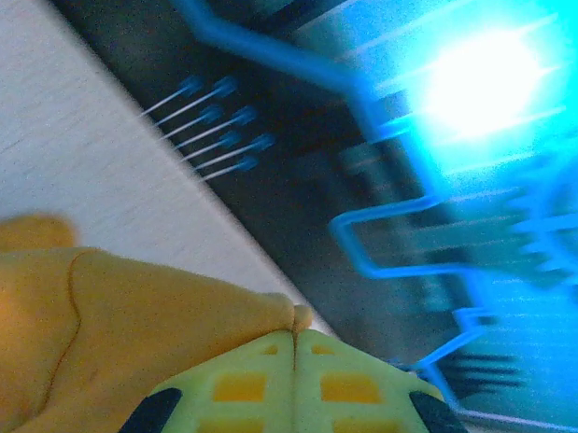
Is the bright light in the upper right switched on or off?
It looks switched on, glowing bright white and blue.
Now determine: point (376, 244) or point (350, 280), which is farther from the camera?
Point (350, 280)
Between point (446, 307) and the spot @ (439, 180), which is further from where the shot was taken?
Point (446, 307)
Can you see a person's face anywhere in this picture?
No, there isn't one.
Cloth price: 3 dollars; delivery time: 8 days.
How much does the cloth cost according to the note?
3 dollars
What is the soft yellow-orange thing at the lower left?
A piece of cloth or fabric.
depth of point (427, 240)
17.5 in
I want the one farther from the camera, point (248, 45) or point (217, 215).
Point (217, 215)
